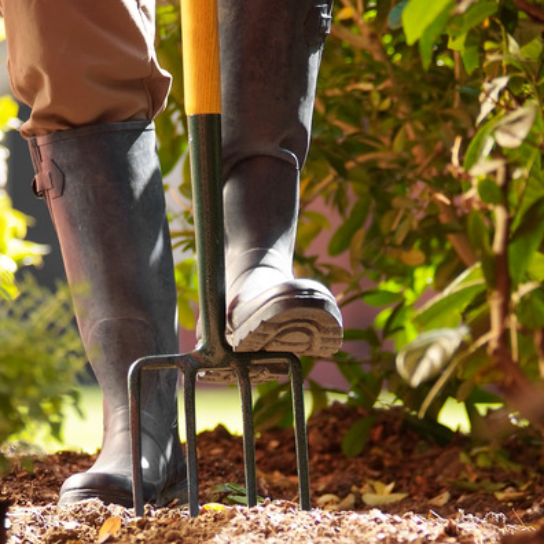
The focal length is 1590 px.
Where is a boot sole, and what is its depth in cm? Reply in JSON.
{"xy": [282, 338], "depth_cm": 171.2}
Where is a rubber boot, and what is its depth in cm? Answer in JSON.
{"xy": [117, 294], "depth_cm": 191.0}
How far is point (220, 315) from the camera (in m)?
1.740
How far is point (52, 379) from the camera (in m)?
1.075
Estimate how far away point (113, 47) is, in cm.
186.4
